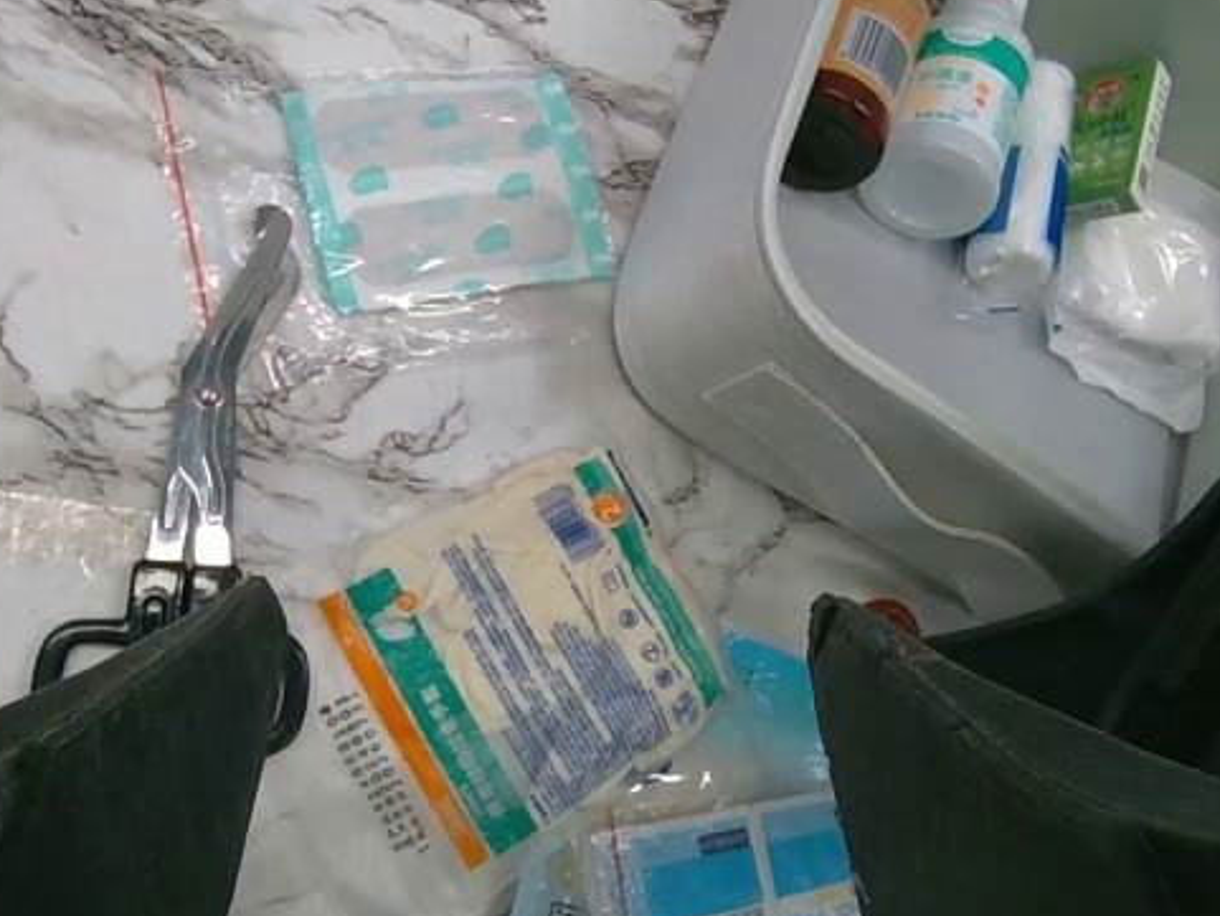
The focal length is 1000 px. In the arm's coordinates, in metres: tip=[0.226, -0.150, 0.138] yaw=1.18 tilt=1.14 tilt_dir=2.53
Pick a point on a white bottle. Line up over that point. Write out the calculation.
White bottle: at (934, 189)
Spot straight below the gripper: (350, 665)
Offset right in the picture ≈ 0.178 m
Offset up in the picture ≈ 0.160 m
Picture right, in the arm's axes = (cos(yaw), sin(yaw)) = (cos(1.18), sin(1.18)) = (0.381, 0.925)
Picture up, in the arm's axes = (-sin(yaw), cos(yaw)) = (-0.925, 0.381)
Move = offset right · picture right + offset up · picture up = 0.178 · (0.381, 0.925) + 0.160 · (-0.925, 0.381) = (-0.080, 0.226) m
Goal = tip + move = (0.226, -0.150) + (-0.080, 0.226) = (0.146, 0.076) m
Length of the move = √((-0.080)² + 0.226²) = 0.240 m
Lined up before moving (within 0.02 m)? 0.240 ≥ 0.02, so no
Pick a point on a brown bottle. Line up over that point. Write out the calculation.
Brown bottle: at (883, 16)
Spot straight below the gripper: (350, 665)
Offset right in the picture ≈ 0.143 m
Offset up in the picture ≈ 0.201 m
Picture right, in the arm's axes = (cos(yaw), sin(yaw)) = (cos(1.18), sin(1.18)) = (0.381, 0.925)
Picture up, in the arm's axes = (-sin(yaw), cos(yaw)) = (-0.925, 0.381)
Move = offset right · picture right + offset up · picture up = 0.143 · (0.381, 0.925) + 0.201 · (-0.925, 0.381) = (-0.131, 0.209) m
Goal = tip + move = (0.226, -0.150) + (-0.131, 0.209) = (0.095, 0.059) m
Length of the move = √((-0.131)² + 0.209²) = 0.247 m
Lined up before moving (within 0.02 m)? 0.247 ≥ 0.02, so no
